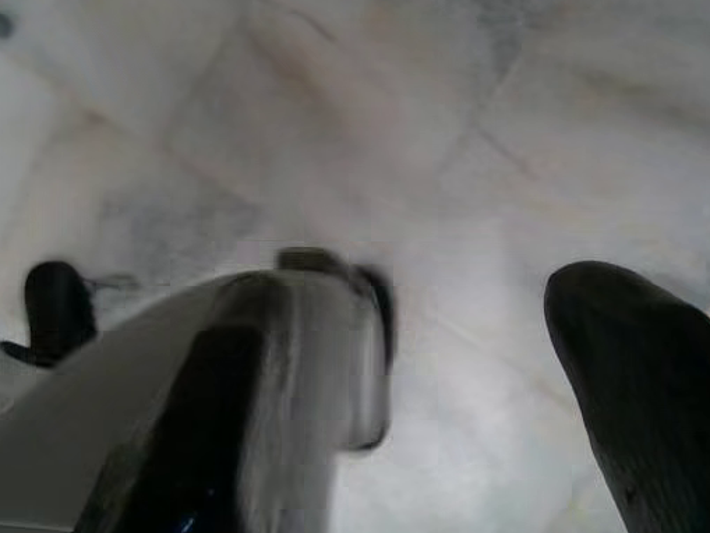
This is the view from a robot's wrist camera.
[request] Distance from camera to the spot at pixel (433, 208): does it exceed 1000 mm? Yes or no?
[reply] no
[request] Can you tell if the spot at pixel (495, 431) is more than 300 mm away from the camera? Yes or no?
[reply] yes
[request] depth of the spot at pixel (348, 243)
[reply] The distance from the camera to the spot at pixel (348, 243) comes out to 618 mm.
